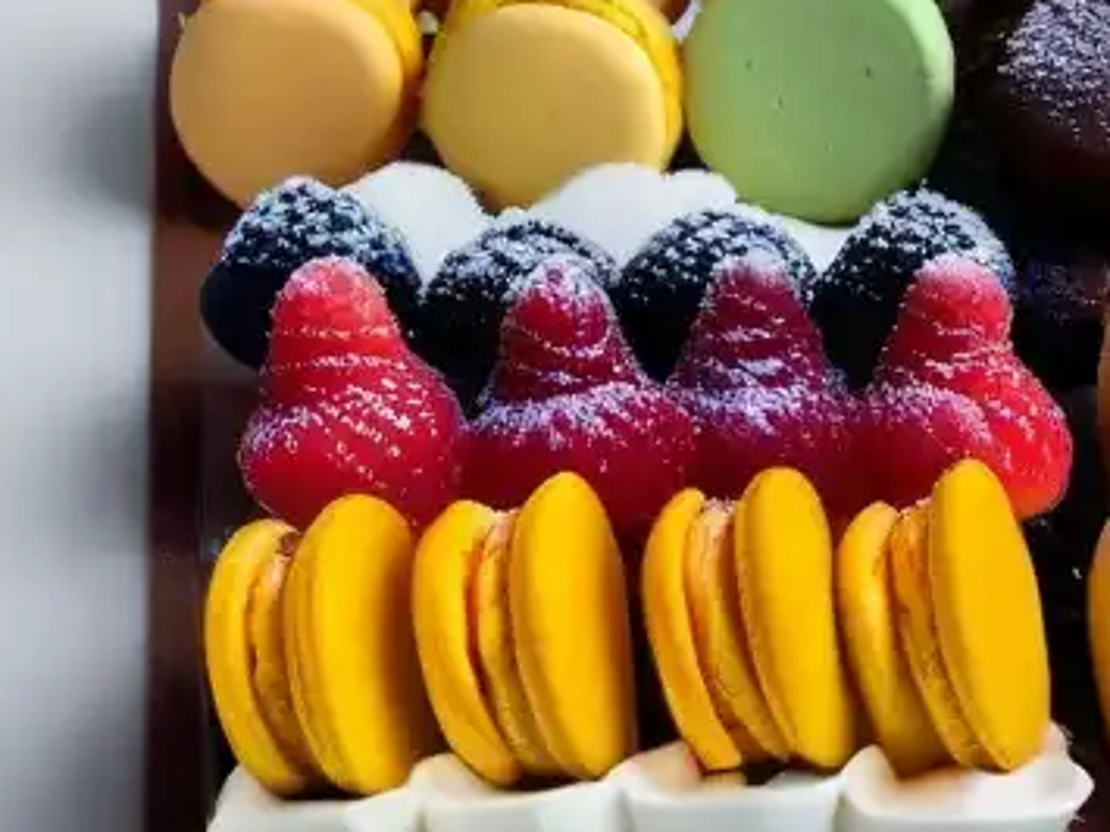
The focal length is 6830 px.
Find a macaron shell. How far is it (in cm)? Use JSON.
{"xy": [573, 630], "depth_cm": 89.2}
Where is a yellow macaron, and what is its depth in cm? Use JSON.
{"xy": [529, 636], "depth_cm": 89.0}
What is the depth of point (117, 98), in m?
1.030
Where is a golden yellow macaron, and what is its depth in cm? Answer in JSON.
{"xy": [973, 620], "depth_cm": 88.8}
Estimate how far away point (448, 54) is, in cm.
99.6
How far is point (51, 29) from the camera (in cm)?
104.2
